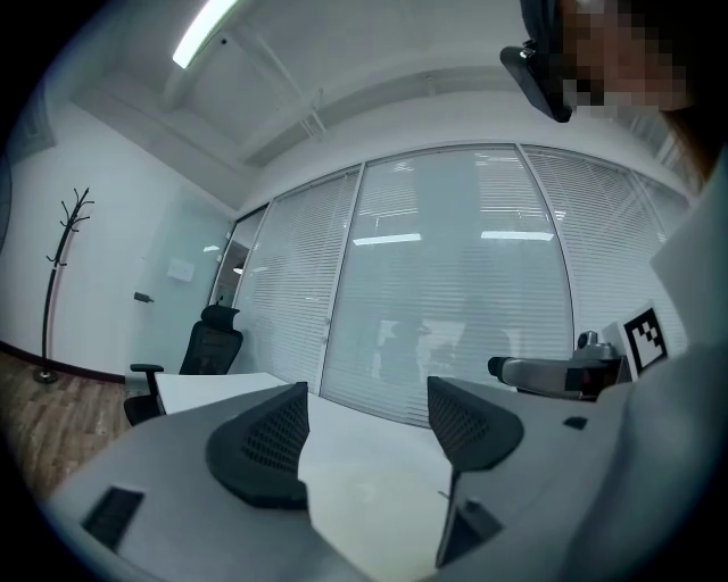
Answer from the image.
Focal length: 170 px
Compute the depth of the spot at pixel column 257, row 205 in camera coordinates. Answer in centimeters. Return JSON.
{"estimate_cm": 162.5}
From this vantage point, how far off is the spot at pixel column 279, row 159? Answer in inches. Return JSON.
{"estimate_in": 73.9}
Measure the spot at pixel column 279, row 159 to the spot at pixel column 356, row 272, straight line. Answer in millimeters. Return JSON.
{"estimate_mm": 2347}
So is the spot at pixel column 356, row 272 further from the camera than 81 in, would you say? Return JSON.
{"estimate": false}
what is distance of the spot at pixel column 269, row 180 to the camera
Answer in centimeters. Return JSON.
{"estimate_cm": 174.3}
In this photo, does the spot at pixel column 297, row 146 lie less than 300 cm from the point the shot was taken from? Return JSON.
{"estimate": true}
